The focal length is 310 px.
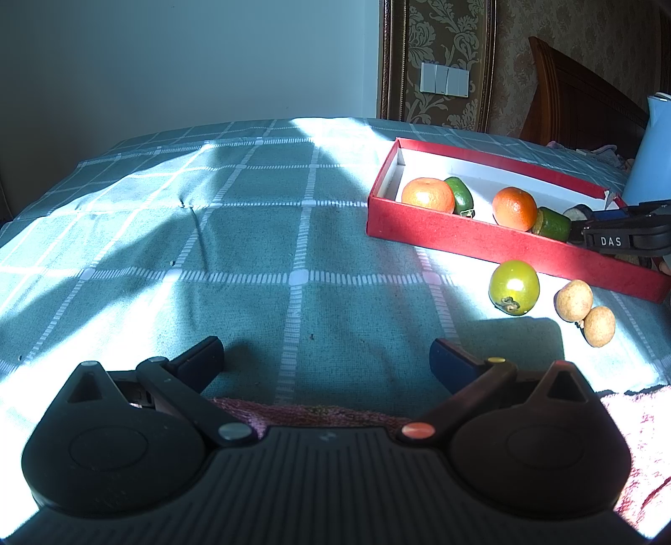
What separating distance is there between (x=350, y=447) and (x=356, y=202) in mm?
255

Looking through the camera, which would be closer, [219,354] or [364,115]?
[219,354]

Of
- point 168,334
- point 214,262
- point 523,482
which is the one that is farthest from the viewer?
point 214,262

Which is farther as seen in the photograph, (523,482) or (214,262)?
(214,262)

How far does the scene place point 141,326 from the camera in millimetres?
165

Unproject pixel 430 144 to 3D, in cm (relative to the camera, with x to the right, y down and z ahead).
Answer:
(12.9, -14.9, 35.2)

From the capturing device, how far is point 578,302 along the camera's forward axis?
0.153m

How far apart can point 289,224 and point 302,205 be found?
40 millimetres

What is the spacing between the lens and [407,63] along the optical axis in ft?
2.303

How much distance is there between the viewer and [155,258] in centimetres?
21.9

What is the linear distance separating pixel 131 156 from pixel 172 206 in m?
0.286

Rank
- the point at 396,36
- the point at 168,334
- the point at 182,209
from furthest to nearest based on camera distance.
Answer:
the point at 396,36 → the point at 182,209 → the point at 168,334

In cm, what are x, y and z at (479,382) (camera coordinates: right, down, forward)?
(4.5, 3.4, 7.9)

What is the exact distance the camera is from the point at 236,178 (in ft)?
1.116

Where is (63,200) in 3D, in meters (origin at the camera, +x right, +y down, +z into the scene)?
(-0.385, -0.094, 0.328)

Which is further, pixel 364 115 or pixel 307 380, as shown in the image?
pixel 364 115

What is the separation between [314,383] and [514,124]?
1.233 metres

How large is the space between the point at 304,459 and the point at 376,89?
2.854ft

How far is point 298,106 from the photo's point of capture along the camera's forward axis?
2.550ft

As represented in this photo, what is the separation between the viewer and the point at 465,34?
0.672 metres

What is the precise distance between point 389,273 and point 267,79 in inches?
28.97

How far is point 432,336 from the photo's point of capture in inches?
6.52

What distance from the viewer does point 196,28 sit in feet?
1.901
